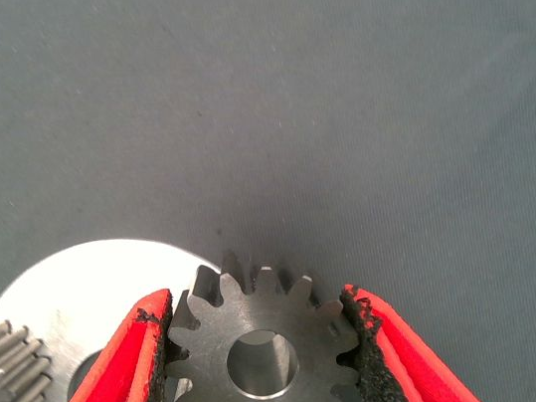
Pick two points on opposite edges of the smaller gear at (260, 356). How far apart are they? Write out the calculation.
Actual size ≈ 4.0 cm
Opposite edges: (169, 331), (352, 383)
Apparent size = √((352 − 169)² + (383 − 331)²) = 190 px
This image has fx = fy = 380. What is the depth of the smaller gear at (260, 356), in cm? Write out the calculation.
Distance from the camera = focal length × actual size / apparent size = 380 × 4.0 / 190 = 8.0 cm
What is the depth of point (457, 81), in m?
0.157
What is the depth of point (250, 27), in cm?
15.8
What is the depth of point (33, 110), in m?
0.158
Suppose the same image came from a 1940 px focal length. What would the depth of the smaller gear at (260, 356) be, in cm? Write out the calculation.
Distance from the camera = focal length × actual size / apparent size = 1940 × 4.0 / 190 = 40.8 cm
